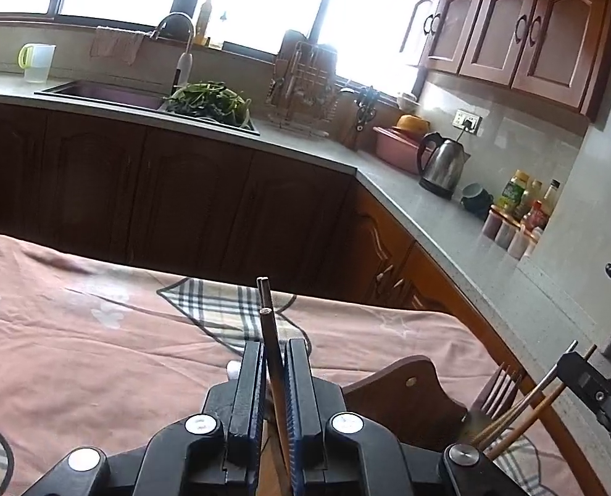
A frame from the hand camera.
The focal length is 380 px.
Operator: is the point at (101, 34) more distant from the lens than the point at (502, 84)
Return a boolean.
Robot: True
Operator: Depth-wise, which is further back, the point at (263, 176) or the point at (49, 394)?
Robot: point at (263, 176)
Operator: Estimate the camera's range to the point at (527, 189). Measure in centimetres. Roughly is fine.
Robot: 116
Operator: I want to know how far the point at (239, 4) is from the camera. Measure in centimetres. Roughly is fine.
Robot: 157
Operator: What's the distance to the point at (8, 55) from the camera position? Measure in centimetres. Roughly is fine.
Robot: 120
Operator: Kindly provide the distance between the point at (263, 176) and the point at (8, 55). Measure in centimetres. Roughly is fine.
Robot: 139
